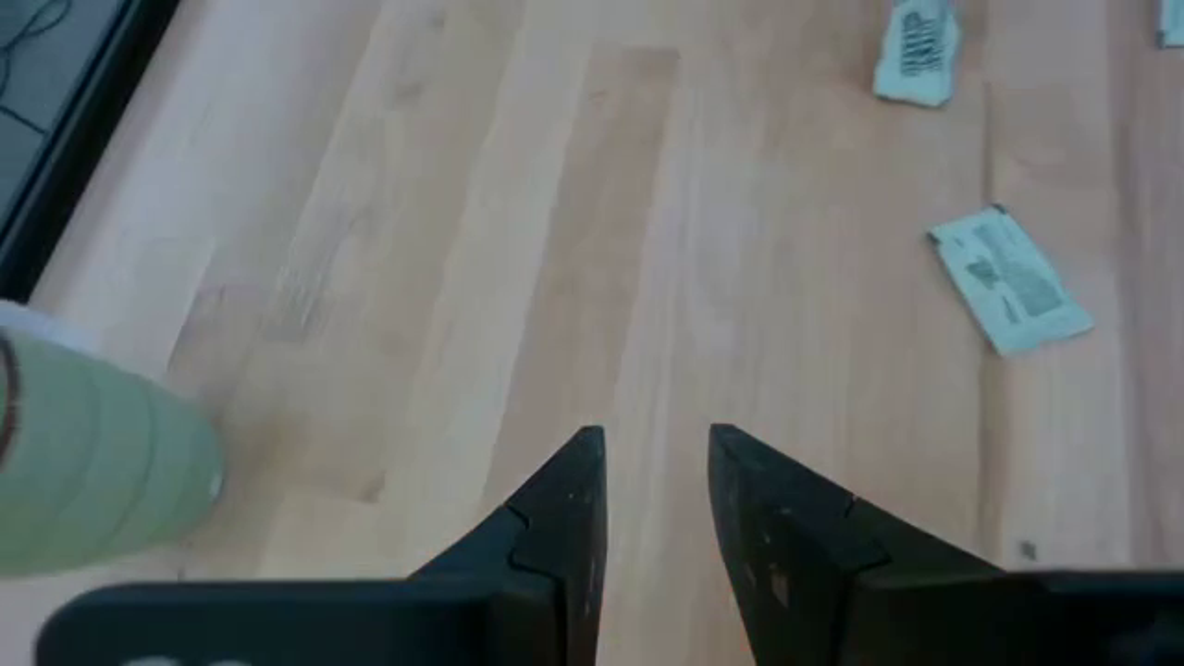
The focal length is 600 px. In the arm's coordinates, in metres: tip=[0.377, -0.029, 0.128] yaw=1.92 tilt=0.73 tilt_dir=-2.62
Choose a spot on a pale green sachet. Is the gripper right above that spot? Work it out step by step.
Pale green sachet: at (1025, 308)
Going straight down, the gripper lands at: (677, 509)
Offset right in the image ~ 0.138 m
Offset up in the image ~ 0.071 m
Image right, in the arm's axes = (cos(yaw), sin(yaw)) = (cos(1.92), sin(1.92)) = (-0.342, 0.940)
Image up, in the arm's axes = (-sin(yaw), cos(yaw)) = (-0.940, -0.342)
Move = offset right * image right + offset up * image up = 0.138 * (-0.342, 0.940) + 0.071 * (-0.940, -0.342) = (-0.114, 0.105) m
New position = tip + move = (0.377, -0.029) + (-0.114, 0.105) = (0.263, 0.076) m
Distance to move = sqrt((-0.114)**2 + 0.105**2) = 0.155 m
Lined up (within 0.02 m)? 0.155 >= 0.02, so no
